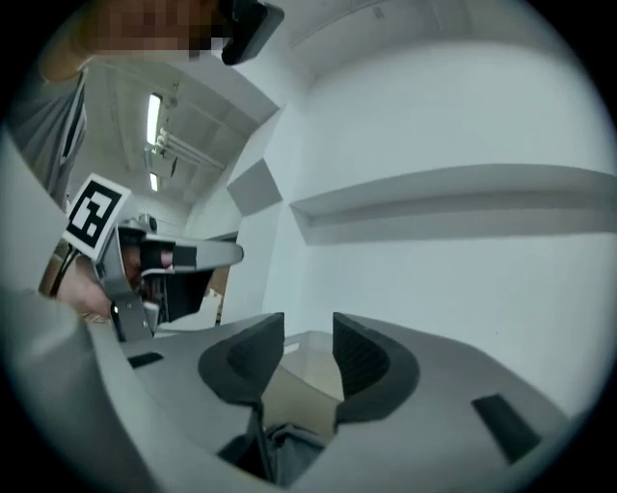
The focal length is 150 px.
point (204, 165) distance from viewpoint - 202.6cm
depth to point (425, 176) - 32.1cm
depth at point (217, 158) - 224.7cm
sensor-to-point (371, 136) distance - 43.6cm
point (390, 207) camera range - 49.1cm
